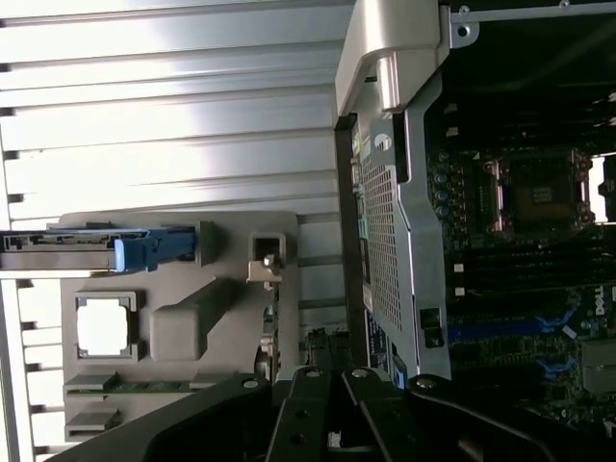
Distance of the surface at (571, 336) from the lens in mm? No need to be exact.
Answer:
342 mm
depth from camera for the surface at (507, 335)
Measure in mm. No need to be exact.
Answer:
340 mm
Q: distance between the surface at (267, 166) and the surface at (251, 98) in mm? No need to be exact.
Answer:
64 mm
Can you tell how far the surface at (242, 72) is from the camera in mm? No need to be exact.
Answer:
348 mm
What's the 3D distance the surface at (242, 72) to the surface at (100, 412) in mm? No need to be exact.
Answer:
341 mm
